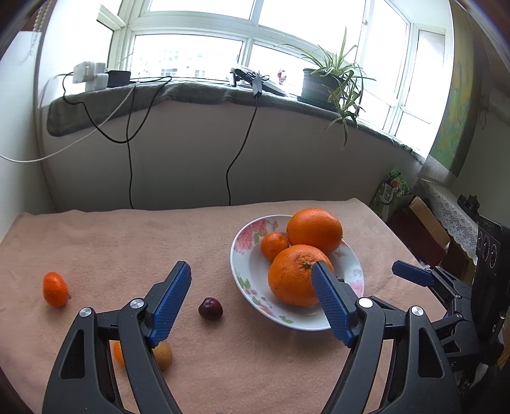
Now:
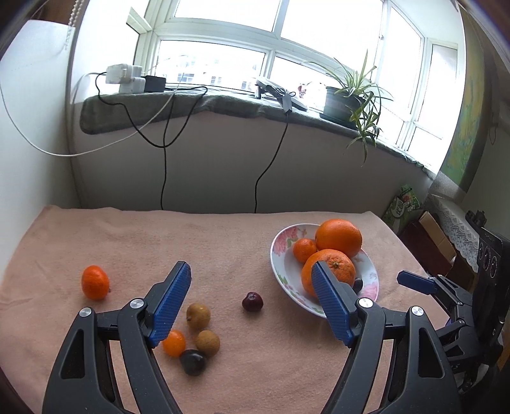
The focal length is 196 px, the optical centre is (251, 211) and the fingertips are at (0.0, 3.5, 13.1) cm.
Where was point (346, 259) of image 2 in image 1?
[322, 256]
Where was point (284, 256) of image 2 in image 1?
[250, 254]
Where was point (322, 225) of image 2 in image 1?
[294, 216]
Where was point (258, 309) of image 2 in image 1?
[218, 317]
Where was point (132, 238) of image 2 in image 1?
[92, 240]
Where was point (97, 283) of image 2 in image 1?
[54, 290]
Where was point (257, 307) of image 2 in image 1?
[216, 314]
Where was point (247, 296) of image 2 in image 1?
[203, 302]
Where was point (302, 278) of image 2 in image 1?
[269, 279]
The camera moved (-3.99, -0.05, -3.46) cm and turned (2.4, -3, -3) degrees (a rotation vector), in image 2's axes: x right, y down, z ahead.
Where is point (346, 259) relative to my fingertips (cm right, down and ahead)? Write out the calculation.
Same point in image 1: (322, 256)
Lens distortion: too large to triangulate
Estimated depth ≈ 22.7 cm
Right of the camera ≈ 12.4 cm
Down from the camera ≈ 6.2 cm
Offset = (right, down, depth) - fingertips = (12.4, 6.2, 22.7) - (0.0, 3.5, 13.1) = (12.4, 2.7, 9.6) cm
Between the fingers? no
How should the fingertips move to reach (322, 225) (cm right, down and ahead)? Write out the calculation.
Same point in image 1: (294, 216)
Lens distortion: too large to triangulate
Estimated depth ≈ 28.7 cm
Right of the camera ≈ 11.0 cm
Down from the camera ≈ 2.1 cm
Offset = (right, down, depth) - fingertips = (11.0, 2.1, 28.7) - (0.0, 3.5, 13.1) = (11.0, -1.4, 15.6) cm
Between the fingers? no
